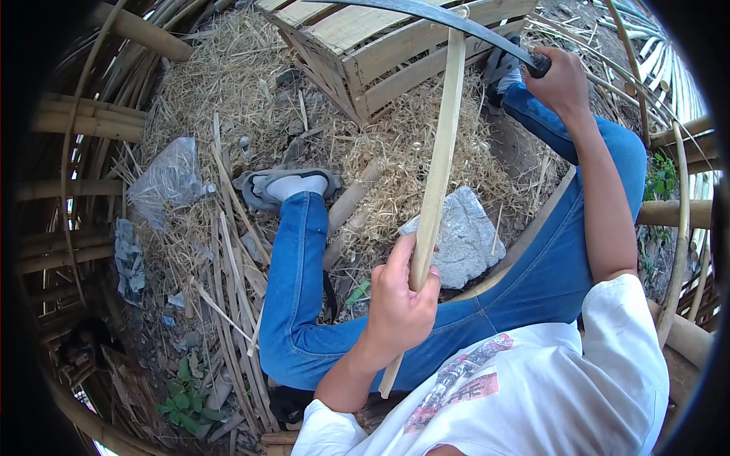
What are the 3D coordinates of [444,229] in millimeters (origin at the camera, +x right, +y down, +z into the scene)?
(160, -12, 500)

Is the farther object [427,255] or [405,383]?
[405,383]

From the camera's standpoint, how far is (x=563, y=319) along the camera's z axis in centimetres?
27.9

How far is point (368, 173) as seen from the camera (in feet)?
1.82

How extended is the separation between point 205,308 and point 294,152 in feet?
2.15

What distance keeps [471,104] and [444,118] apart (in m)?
0.39

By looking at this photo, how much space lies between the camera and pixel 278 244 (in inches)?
19.44

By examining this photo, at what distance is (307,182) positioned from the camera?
1.834ft

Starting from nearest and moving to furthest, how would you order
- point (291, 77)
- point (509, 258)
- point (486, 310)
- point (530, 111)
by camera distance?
point (486, 310)
point (530, 111)
point (509, 258)
point (291, 77)

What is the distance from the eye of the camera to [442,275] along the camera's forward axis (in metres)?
0.50

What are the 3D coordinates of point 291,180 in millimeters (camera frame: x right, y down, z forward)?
(-203, -139, 557)

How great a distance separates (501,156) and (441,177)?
497 mm

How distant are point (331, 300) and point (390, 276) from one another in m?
0.46

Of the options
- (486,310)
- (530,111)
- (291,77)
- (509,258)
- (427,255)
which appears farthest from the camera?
(291,77)

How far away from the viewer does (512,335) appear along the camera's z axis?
0.935 feet

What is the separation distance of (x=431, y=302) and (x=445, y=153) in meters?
0.14

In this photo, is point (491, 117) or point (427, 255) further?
point (491, 117)

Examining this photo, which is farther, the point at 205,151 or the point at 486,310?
the point at 205,151

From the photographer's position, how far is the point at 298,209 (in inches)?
20.50

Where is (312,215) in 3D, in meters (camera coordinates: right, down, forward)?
(-0.134, -0.046, 0.523)

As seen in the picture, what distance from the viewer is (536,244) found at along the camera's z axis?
34.0 cm

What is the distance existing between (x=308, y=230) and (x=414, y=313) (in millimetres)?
358

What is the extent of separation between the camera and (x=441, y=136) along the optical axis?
0.672ft
